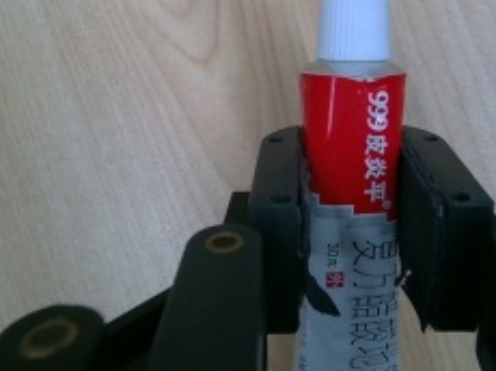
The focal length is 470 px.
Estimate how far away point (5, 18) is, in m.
0.122
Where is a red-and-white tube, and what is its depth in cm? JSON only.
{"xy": [352, 83], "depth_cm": 8.1}
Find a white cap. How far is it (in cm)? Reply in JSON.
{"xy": [352, 39], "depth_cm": 8.4}
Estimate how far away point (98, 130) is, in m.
0.123
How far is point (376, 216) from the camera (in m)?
0.087
